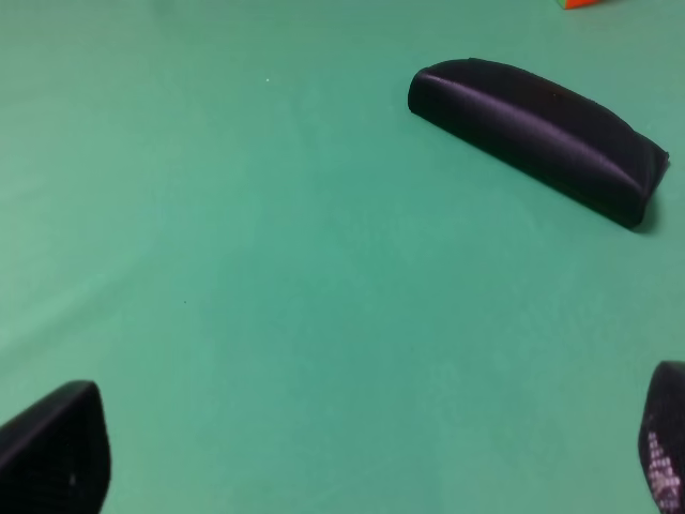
depth diff the spot at pixel (274, 32) - the spot at pixel (454, 107):
0.082 m
camera-nearest of the spot at pixel (469, 195) and the spot at pixel (583, 423):
The spot at pixel (583, 423)
farther item, the spot at pixel (346, 206) vs the spot at pixel (424, 408):
The spot at pixel (346, 206)
the spot at pixel (365, 320) depth estimate:
0.386 m
true distance the spot at pixel (454, 107) to the spot at pixel (346, 206):
0.102 m
